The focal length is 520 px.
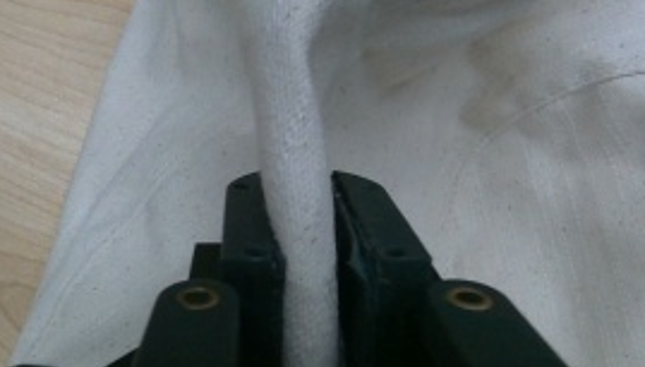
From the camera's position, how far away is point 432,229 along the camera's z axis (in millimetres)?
166

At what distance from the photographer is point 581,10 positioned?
0.149 metres

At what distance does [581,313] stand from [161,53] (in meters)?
0.141

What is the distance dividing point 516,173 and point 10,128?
0.526ft

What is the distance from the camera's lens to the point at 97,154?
0.520 ft

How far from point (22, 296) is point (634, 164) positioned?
0.175m

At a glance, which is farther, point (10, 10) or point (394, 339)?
point (10, 10)

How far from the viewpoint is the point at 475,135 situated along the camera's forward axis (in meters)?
0.165

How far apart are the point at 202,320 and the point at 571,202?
0.405 feet

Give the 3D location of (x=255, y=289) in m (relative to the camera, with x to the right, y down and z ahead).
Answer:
(-0.010, 0.015, 0.076)

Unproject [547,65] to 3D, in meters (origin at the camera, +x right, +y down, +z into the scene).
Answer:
(0.061, -0.032, 0.152)

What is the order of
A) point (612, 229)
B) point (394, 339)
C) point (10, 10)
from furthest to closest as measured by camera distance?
point (10, 10), point (612, 229), point (394, 339)

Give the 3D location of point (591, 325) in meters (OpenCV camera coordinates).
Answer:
(0.064, 0.034, 0.134)

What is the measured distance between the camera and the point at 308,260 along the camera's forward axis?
0.081 m

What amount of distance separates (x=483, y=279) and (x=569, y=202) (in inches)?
1.25

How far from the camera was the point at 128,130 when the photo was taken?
160 mm

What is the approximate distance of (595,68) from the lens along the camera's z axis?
0.147 meters

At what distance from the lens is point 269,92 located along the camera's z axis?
80 millimetres

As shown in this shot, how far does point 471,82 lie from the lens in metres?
0.159

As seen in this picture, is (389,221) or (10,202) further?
(10,202)

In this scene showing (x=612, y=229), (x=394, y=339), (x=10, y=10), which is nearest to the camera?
(x=394, y=339)

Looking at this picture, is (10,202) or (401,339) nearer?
(401,339)

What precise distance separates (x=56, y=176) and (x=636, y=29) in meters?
0.171
